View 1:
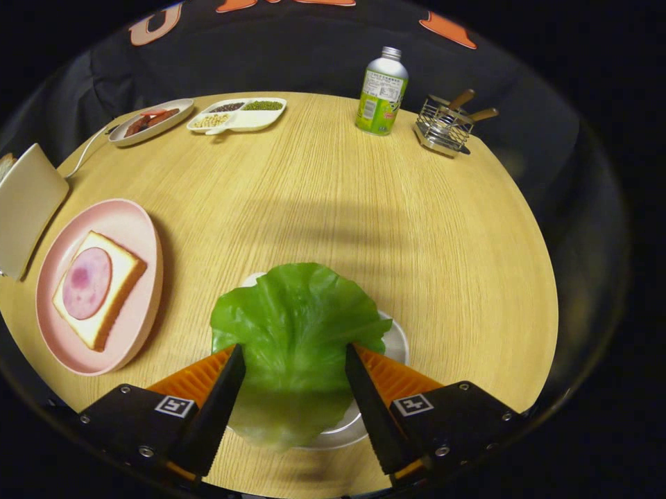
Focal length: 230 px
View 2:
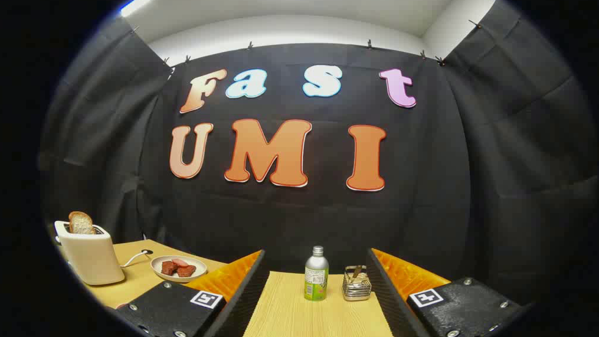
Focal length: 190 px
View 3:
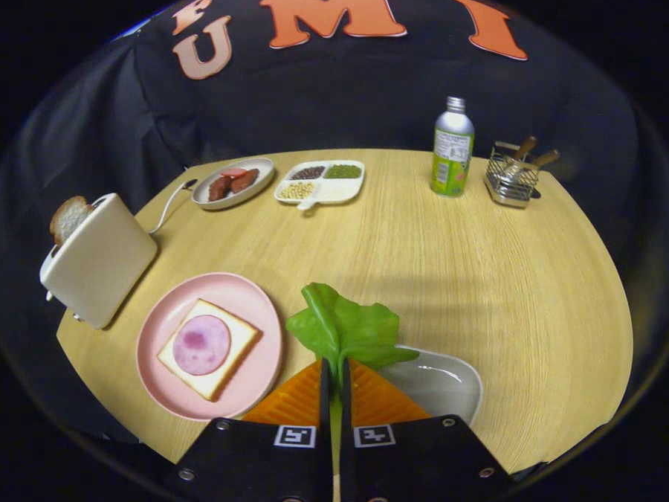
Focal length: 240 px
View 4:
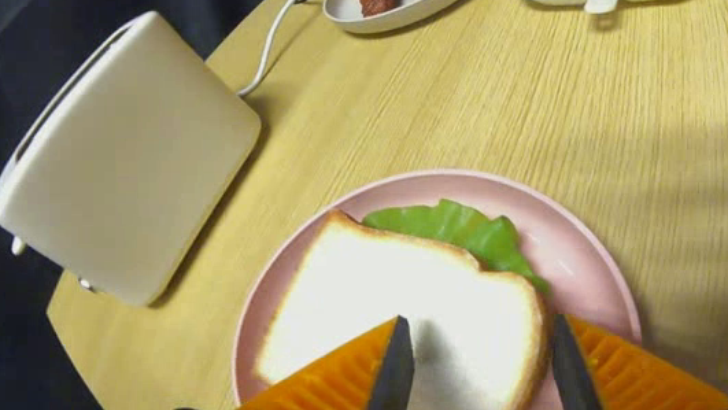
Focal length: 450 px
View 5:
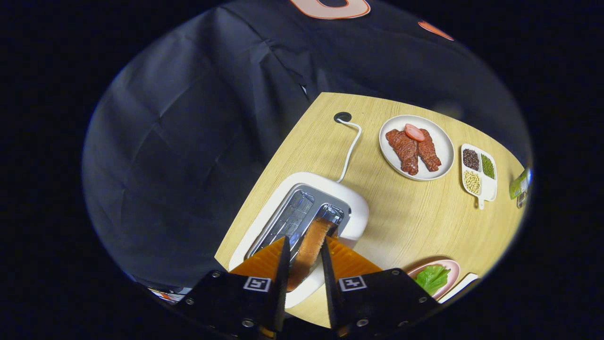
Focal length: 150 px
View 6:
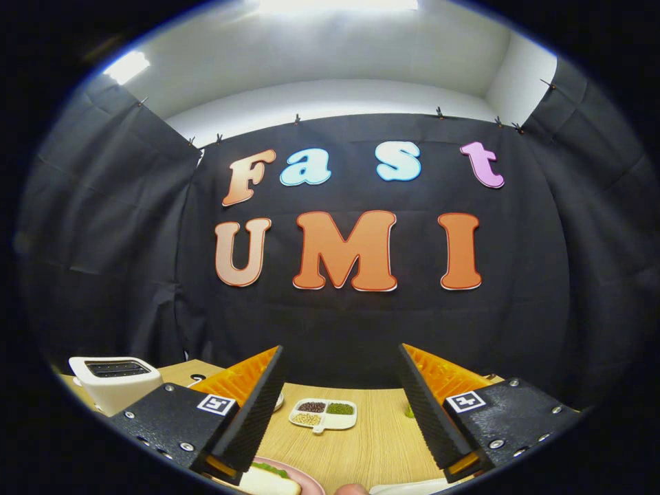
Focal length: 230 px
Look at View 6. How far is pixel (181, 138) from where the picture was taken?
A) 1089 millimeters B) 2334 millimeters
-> A
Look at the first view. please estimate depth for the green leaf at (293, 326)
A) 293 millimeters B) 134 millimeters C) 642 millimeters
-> B
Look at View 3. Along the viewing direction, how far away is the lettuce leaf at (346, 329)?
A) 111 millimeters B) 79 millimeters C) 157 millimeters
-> C
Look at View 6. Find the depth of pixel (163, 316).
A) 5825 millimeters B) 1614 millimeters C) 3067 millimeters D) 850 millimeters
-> D
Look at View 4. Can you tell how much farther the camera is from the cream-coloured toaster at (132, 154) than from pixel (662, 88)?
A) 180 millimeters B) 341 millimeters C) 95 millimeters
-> C
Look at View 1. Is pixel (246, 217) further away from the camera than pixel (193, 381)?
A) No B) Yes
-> B
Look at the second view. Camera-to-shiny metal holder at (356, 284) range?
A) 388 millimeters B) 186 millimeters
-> A
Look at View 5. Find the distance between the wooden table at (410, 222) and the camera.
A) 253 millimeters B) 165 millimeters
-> A
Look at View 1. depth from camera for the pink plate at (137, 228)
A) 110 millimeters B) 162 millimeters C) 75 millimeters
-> B
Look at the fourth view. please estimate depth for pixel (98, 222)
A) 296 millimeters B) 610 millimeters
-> A
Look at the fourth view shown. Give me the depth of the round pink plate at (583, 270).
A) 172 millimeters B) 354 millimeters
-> A
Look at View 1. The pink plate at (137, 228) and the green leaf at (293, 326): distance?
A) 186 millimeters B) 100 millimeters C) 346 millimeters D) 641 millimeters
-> A
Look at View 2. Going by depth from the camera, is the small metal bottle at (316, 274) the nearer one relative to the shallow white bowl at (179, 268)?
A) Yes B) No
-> A
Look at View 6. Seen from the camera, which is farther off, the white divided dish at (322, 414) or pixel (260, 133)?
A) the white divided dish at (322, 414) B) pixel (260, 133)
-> B
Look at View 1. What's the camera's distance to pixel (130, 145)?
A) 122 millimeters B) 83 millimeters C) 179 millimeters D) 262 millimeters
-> D
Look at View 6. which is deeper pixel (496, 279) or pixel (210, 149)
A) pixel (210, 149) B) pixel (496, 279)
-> A
